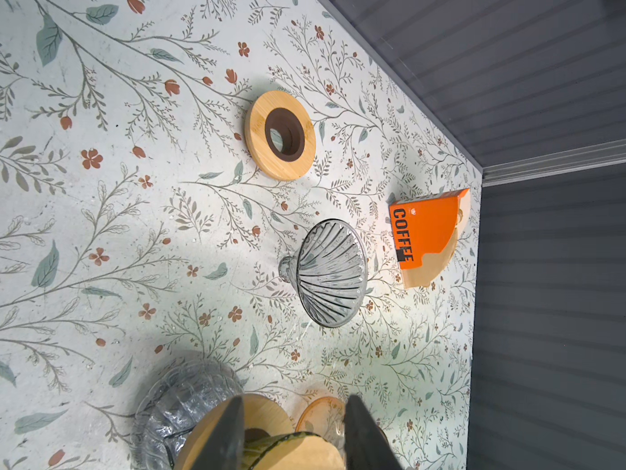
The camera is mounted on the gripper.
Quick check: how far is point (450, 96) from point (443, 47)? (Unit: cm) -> Straight line: 13.2 cm.
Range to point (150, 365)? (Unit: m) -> Depth: 0.276 m.
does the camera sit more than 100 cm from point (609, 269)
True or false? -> false
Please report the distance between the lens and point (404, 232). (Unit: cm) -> Depth: 53.9 cm.
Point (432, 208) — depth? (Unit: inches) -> Around 19.6 in.
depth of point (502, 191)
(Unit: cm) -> It's roughly 88.2 cm from the lens.
